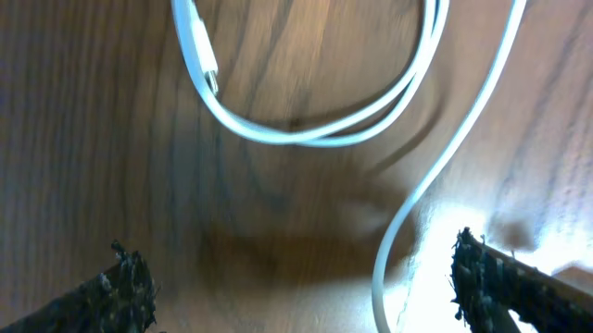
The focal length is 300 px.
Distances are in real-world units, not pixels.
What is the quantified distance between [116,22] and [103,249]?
8.6cm

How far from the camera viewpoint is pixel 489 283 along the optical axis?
77 mm

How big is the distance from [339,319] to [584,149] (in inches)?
4.33

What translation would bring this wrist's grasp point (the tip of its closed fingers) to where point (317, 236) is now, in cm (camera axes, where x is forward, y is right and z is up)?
(1.8, 0.9, 0.8)

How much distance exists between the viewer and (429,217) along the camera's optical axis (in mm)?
112

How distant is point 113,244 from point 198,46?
0.269ft

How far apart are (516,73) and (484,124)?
0.069 feet

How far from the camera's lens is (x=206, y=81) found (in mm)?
109

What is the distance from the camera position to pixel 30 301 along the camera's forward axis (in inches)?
4.68

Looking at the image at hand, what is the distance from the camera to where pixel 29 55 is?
113 mm

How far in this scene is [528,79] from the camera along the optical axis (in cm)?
10.7

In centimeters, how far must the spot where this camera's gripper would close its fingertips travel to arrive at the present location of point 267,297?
2.8

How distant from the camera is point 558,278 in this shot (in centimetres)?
11.1

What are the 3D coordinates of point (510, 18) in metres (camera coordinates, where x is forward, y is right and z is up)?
(0.106, 0.077, 0.052)

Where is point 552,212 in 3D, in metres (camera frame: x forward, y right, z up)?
(0.110, 0.096, -0.017)

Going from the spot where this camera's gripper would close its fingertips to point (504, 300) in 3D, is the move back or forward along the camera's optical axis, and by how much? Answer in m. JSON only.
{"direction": "back", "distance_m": 0.022}

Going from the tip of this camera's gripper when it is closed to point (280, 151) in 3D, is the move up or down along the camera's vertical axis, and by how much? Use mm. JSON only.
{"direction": "up", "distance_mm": 40}

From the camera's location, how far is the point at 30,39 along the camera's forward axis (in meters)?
0.112

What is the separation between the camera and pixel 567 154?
10.9 cm

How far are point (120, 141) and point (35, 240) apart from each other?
54 mm

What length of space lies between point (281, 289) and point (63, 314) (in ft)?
0.231

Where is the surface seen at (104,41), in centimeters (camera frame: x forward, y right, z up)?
(11.0, -7.0, 4.6)
